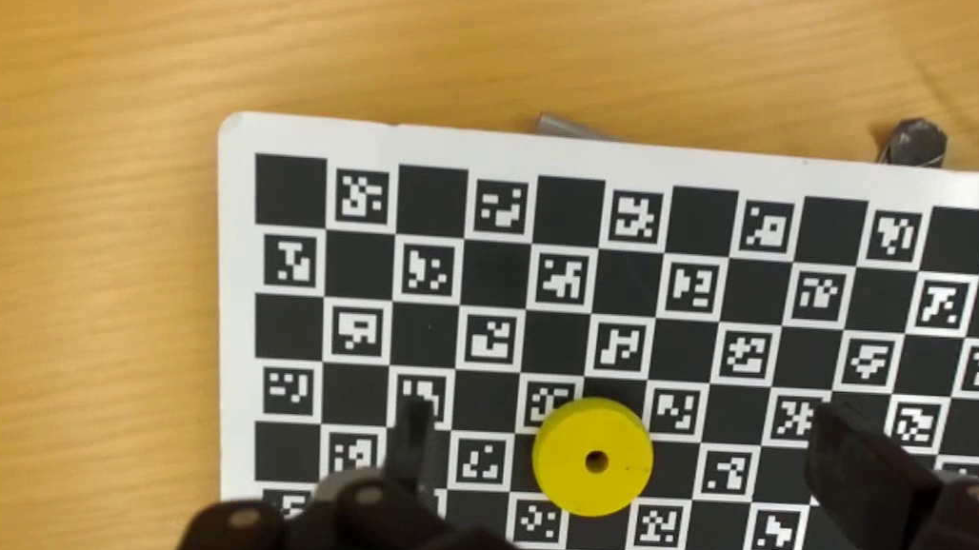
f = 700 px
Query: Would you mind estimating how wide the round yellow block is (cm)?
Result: 3.5 centimeters
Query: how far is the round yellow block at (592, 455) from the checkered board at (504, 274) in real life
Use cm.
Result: 6.2 centimeters
